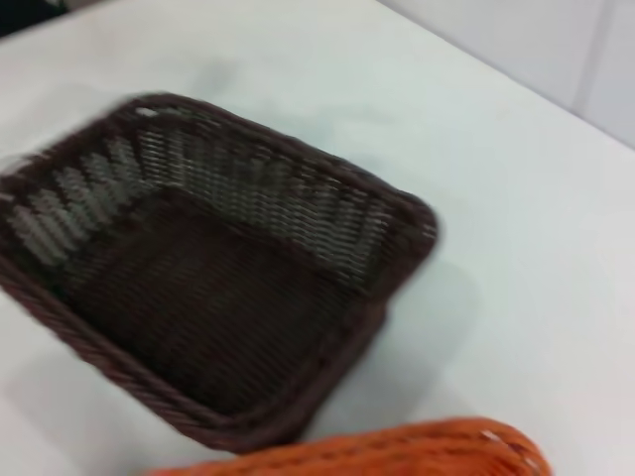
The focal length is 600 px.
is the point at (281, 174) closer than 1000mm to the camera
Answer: yes
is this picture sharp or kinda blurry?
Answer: it's fairly blurry, with soft edges all over.
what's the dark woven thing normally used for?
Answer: holding or storing small items
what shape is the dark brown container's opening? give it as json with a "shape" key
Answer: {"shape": "rounded rectangle"}
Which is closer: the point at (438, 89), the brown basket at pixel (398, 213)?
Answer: the brown basket at pixel (398, 213)
